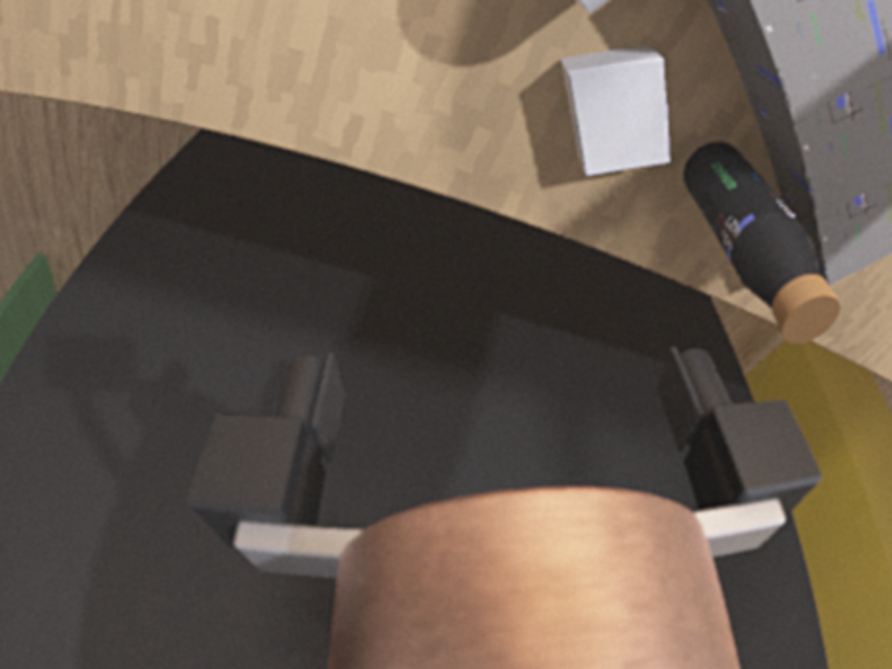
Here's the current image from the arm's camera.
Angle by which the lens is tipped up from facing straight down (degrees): 47
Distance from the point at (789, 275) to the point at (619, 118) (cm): 11
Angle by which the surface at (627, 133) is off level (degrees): 0
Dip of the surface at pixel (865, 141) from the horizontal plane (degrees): 0
